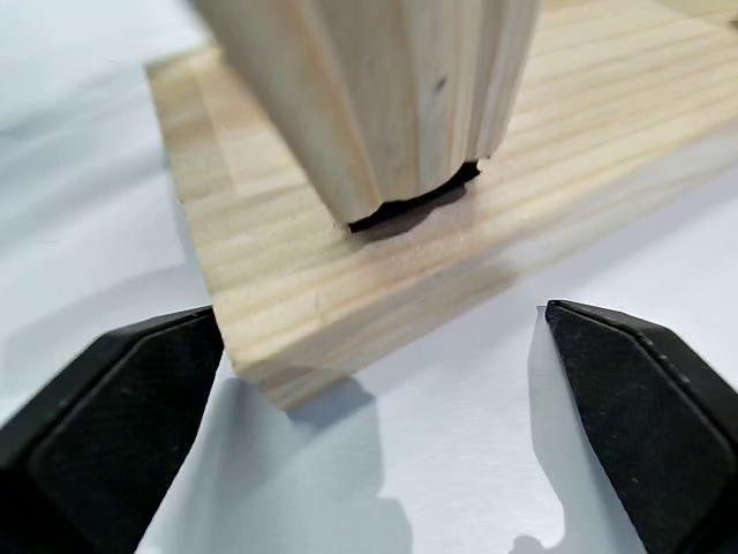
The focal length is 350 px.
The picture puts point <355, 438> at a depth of 0.097 m.
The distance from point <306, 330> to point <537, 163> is 0.077 m.
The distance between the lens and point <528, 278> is 0.115 m.
